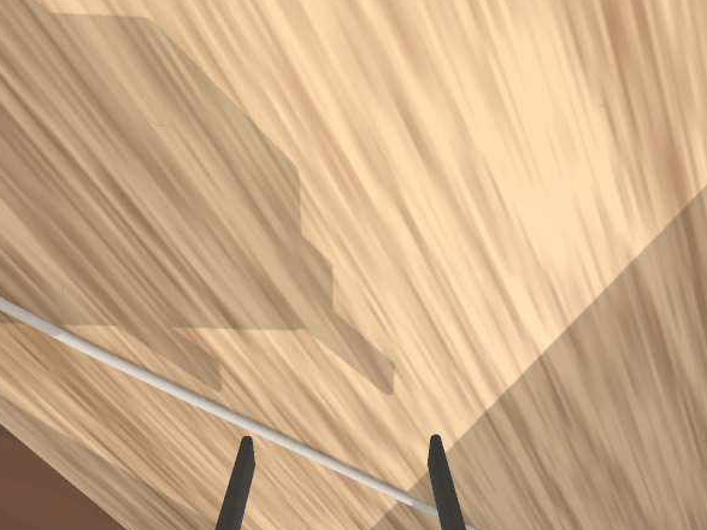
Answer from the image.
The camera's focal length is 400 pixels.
Which has more distance from the camera: point (414,90) or point (702,487)? point (702,487)
Please tell me the depth of point (306,175) as seen from the camera. 11.4 cm
For the log: distance between point (414,90) and point (702,487)? 19.8 cm
